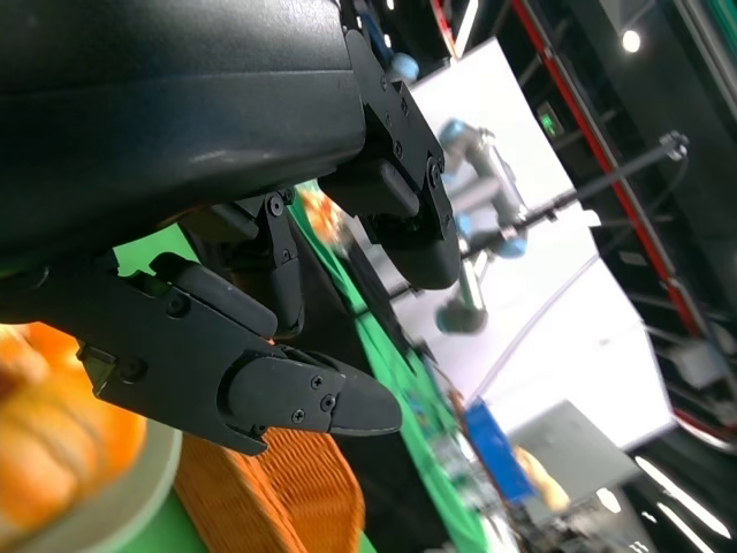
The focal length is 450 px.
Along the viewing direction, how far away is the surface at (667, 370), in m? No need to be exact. 4.96
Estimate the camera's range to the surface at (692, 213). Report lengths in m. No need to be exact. 3.66
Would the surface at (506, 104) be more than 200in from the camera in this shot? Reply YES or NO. NO
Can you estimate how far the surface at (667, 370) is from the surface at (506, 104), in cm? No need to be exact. 441
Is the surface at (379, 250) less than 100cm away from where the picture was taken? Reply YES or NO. NO
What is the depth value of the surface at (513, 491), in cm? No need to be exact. 115
